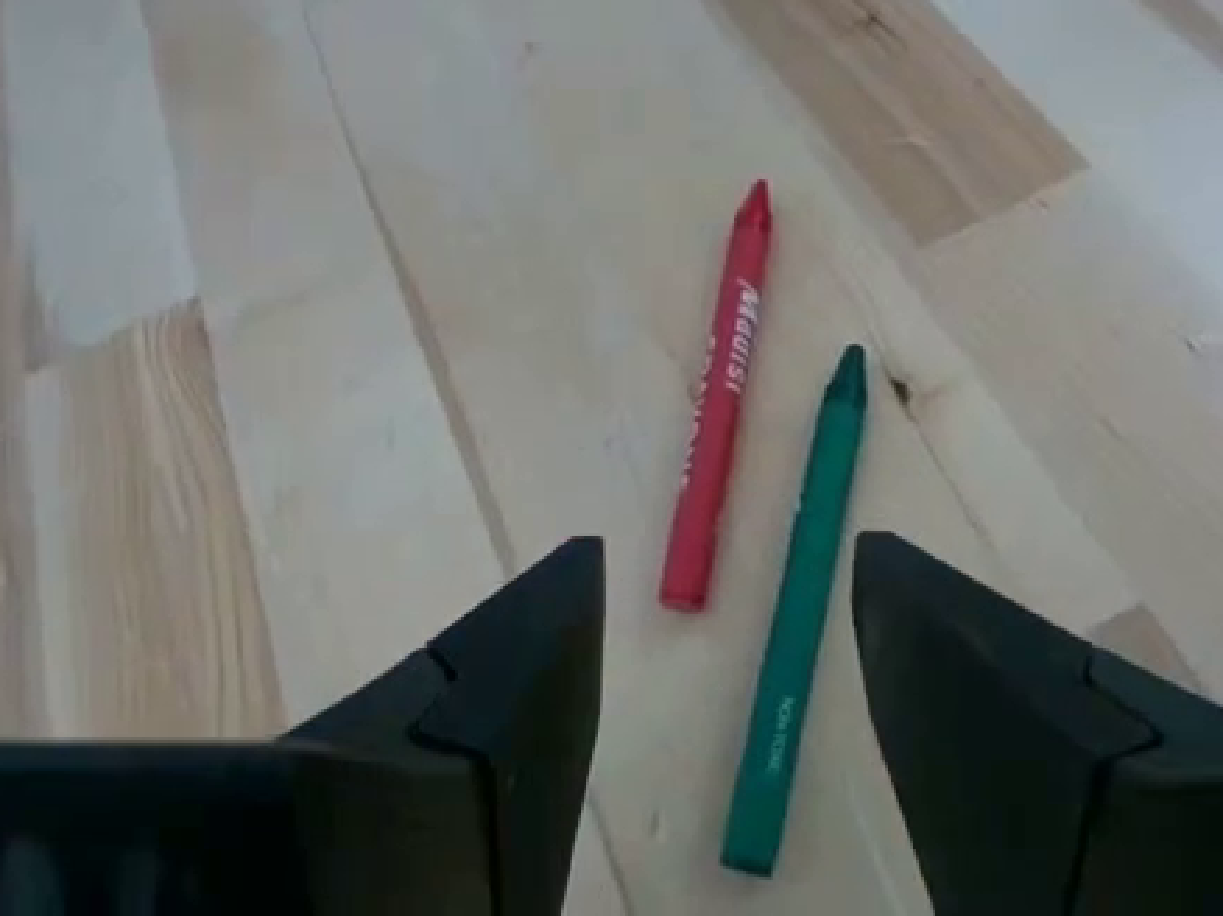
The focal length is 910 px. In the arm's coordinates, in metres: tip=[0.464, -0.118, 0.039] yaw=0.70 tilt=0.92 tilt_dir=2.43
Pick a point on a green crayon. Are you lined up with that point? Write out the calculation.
Green crayon: at (799, 612)
Spot straight below the gripper: (763, 665)
Offset right in the image ≈ 0.006 m
Offset up in the image ≈ 0.008 m
Image right, in the arm's axes = (cos(yaw), sin(yaw)) = (cos(0.70), sin(0.70)) = (0.765, 0.644)
Image up, in the arm's axes = (-sin(yaw), cos(yaw)) = (-0.644, 0.765)
Move = offset right × image right + offset up × image up = 0.006 × (0.765, 0.644) + 0.008 × (-0.644, 0.765) = (-0.001, 0.010) m
New position = tip + move = (0.464, -0.118) + (-0.001, 0.010) = (0.463, -0.108) m
Distance to move = √((-0.001)² + 0.010²) = 0.010 m
Lined up (within 0.02 m)? 0.010 < 0.02, so yes
